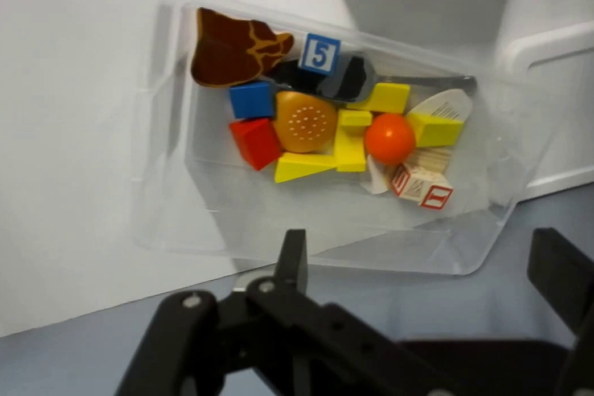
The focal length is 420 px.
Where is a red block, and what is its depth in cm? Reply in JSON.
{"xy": [253, 131], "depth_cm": 38.6}
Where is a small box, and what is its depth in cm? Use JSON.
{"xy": [250, 96], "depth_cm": 37.8}
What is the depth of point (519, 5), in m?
0.413
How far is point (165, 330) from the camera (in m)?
0.097
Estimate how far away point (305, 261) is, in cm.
14.9
